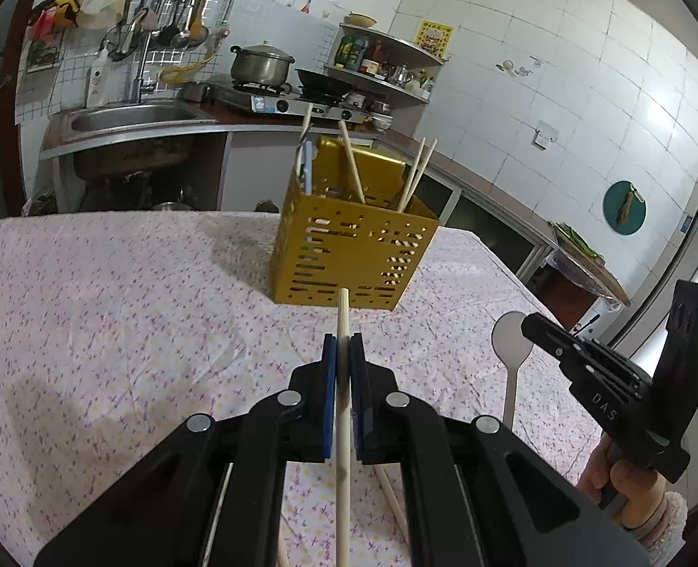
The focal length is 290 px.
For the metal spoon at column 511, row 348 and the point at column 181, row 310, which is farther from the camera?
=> I'd go with the point at column 181, row 310.
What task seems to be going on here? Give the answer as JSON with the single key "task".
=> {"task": "sorting chopsticks and other utensils into a holder"}
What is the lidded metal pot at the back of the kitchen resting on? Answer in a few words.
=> On the stove
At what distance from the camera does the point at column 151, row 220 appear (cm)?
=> About 32.2 cm.
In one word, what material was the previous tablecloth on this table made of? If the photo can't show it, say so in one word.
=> Unknown
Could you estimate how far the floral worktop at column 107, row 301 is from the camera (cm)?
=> Depth: 21.2 cm.
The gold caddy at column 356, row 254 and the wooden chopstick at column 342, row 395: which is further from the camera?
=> The gold caddy is the farther one.
